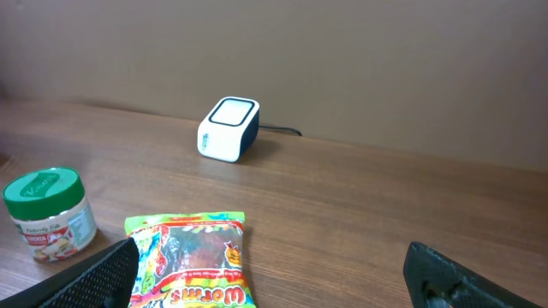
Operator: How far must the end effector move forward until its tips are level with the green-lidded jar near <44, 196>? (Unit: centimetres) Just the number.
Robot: 15.5
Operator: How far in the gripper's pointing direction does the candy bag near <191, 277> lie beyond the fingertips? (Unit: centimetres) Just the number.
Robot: 11.0
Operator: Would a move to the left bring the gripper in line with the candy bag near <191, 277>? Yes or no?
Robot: yes
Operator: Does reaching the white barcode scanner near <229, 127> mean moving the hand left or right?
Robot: left
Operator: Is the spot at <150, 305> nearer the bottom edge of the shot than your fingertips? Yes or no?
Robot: yes
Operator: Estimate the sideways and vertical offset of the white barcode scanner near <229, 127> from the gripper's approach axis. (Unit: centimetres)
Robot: left: 8.0, then down: 9.5
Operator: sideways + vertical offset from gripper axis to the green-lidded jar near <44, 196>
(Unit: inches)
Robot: left: 8.8, then down: 3.1
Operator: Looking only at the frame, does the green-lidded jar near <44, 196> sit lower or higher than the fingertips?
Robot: higher
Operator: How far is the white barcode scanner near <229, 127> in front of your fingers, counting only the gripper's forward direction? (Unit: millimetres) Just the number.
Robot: 405
